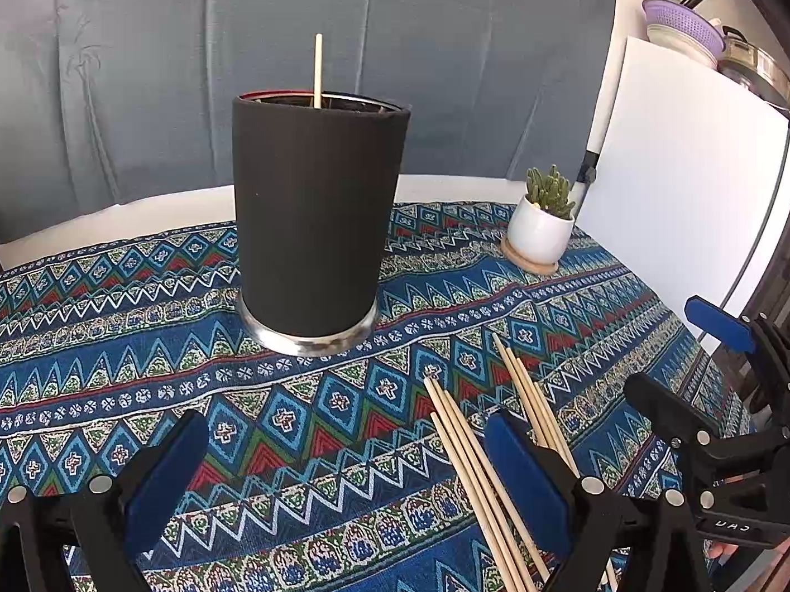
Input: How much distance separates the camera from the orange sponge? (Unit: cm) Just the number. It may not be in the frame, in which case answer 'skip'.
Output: skip
